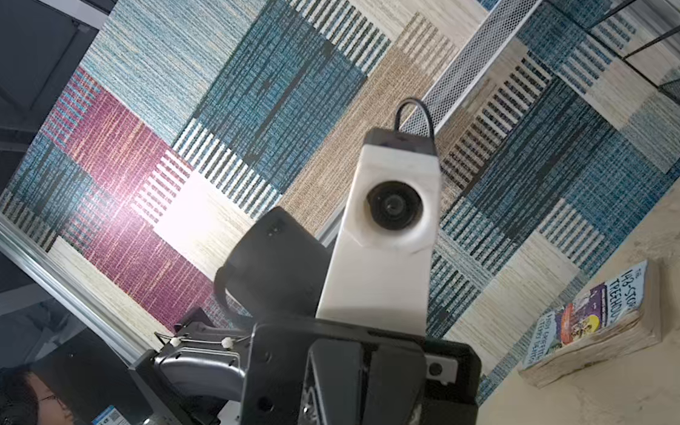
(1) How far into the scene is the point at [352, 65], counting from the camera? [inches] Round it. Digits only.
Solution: 29
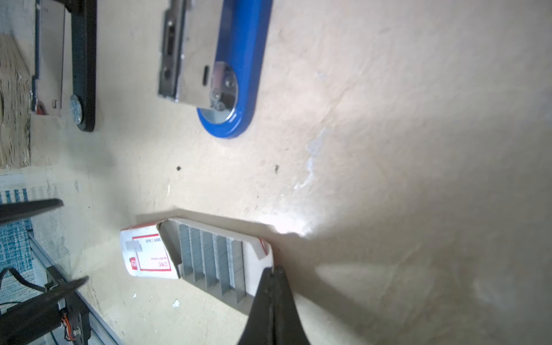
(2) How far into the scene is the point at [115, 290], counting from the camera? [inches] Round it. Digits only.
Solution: 9
